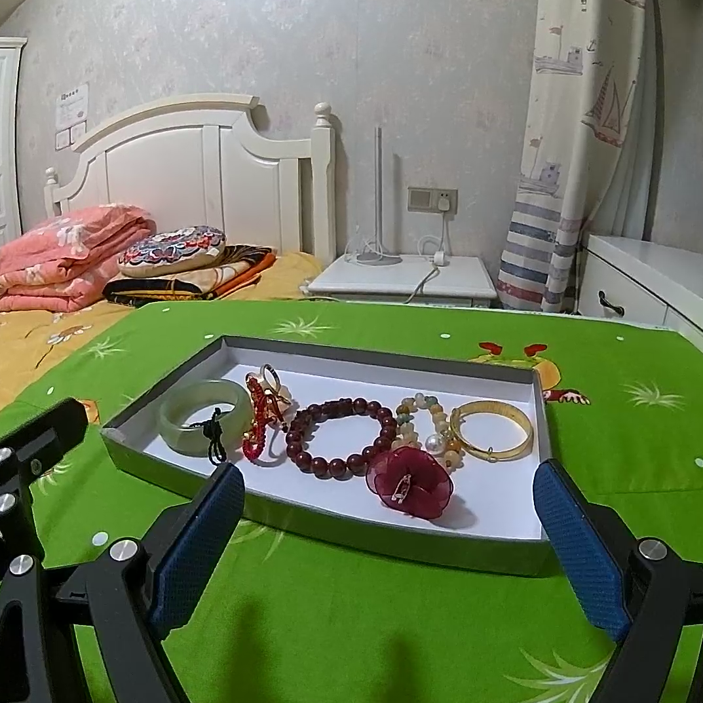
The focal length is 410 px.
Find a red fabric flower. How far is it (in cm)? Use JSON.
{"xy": [411, 482], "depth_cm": 20.8}
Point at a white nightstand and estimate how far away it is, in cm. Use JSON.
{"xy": [461, 284], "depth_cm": 112.2}
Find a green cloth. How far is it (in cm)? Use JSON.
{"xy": [320, 660], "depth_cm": 14.4}
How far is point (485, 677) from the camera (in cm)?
13.4
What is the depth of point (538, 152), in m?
0.967
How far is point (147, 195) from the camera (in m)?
1.380
